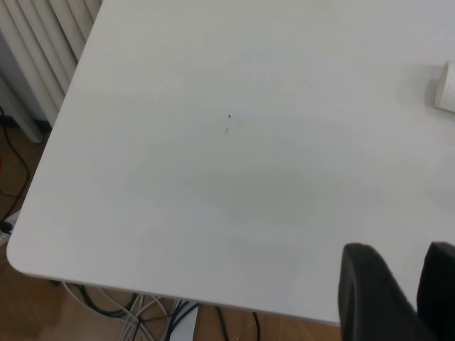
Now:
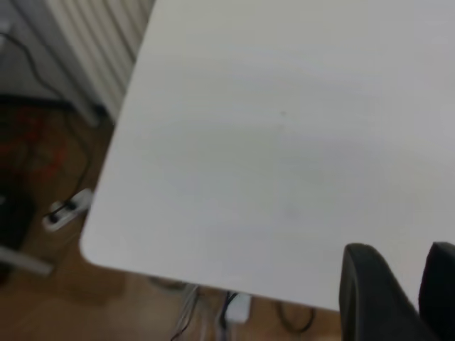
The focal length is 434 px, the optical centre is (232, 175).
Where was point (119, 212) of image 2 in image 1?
[51, 216]
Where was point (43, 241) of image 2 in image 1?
out of view
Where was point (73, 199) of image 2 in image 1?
[9, 219]
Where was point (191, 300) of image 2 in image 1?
[133, 326]
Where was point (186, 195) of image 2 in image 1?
[126, 199]
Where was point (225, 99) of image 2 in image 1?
[171, 104]
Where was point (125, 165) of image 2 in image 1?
[61, 167]
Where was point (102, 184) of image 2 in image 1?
[34, 186]
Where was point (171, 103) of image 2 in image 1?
[114, 105]
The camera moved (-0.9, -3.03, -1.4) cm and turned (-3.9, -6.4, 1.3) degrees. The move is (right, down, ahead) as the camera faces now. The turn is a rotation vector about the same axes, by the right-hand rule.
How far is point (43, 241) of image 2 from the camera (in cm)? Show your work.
In image 1: out of view, so can't triangulate
Depth ≈ 176.4 cm
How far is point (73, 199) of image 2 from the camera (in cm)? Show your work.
In image 1: (9, 219)
Lens distortion: small
With the camera's turn undone = (9, 219) rotated by (3.9, 6.4, -1.3) degrees = (69, 192)
Disparity in y = 192 - 199 = -7 px, too small to triangulate
Depth ≈ 175.5 cm
